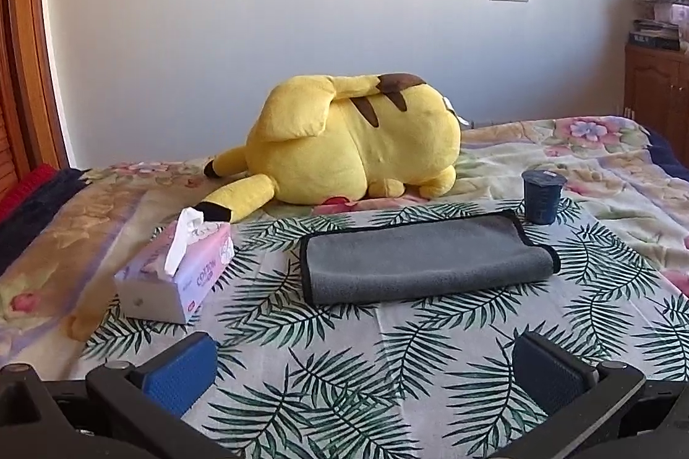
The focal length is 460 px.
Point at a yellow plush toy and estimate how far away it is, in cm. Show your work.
Location: (324, 137)
Edge pixels: (318, 75), (333, 197)
Size in pixels = √((333 - 318)² + (197 - 75)²) = 123 px
Real size ≈ 21.6 cm
Depth = focal length × real size / size in pixels = 460 × 21.6 / 123 = 80.8 cm
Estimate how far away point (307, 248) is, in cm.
58.8
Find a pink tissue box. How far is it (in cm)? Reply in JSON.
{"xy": [152, 296], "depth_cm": 45.2}
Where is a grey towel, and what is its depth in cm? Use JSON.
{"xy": [461, 254], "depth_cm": 55.4}
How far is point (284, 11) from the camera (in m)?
1.590
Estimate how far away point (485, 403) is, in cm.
34.7
